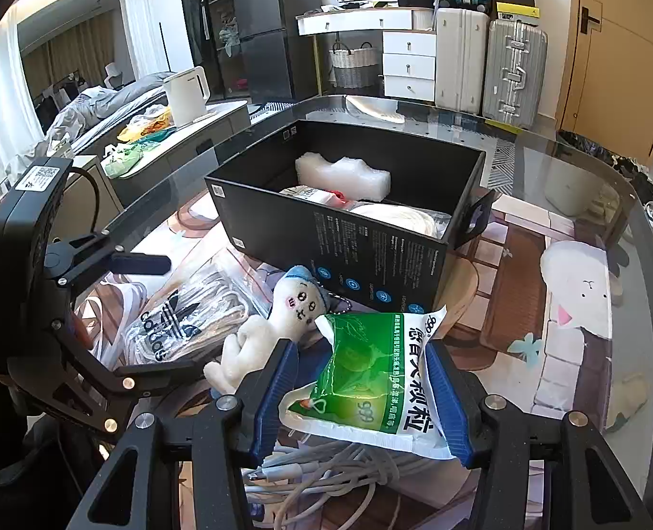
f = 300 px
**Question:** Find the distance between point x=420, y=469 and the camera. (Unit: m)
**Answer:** Approx. 0.108 m.

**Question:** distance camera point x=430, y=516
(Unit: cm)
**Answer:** Approx. 10.0 cm.

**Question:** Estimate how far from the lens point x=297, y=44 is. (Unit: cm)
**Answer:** Approx. 177.4 cm.

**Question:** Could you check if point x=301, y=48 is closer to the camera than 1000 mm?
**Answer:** No.

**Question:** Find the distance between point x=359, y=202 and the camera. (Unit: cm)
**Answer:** Approx. 24.5 cm.

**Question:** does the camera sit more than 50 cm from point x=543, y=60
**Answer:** Yes.

